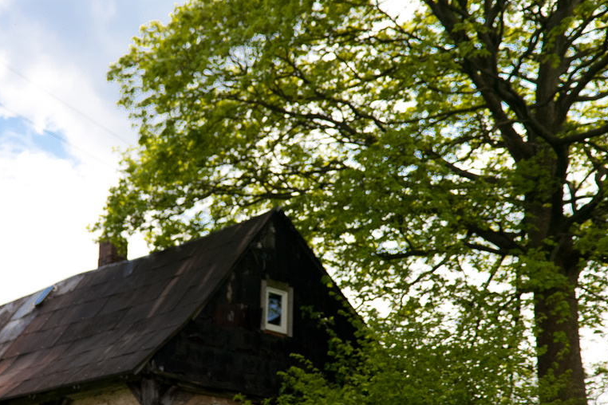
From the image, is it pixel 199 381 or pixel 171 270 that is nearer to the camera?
pixel 199 381

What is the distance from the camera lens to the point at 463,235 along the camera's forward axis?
17.0 metres

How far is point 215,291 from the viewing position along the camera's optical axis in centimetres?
1673

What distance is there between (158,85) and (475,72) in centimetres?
639

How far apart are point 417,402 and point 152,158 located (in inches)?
399

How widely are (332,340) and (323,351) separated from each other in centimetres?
467

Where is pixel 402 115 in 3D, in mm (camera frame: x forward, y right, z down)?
(17041, 1955, -1740)

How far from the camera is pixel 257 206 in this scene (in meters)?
20.6

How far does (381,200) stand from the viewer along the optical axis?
51.0ft

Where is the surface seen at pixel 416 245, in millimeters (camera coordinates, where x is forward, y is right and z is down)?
(17451, 2302, 904)

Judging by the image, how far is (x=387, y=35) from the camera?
17614 millimetres

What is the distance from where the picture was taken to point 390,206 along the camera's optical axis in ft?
50.8

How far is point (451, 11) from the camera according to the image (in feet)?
52.6

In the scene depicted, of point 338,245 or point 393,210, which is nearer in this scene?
point 393,210

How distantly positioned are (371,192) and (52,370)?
25.4 ft

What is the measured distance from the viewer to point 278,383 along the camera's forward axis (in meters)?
17.5

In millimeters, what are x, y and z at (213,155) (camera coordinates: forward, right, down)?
(18925, -2090, -1088)

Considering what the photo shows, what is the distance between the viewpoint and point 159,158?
733 inches

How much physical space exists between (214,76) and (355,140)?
11.0 ft

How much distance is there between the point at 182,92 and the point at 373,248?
5.07 metres
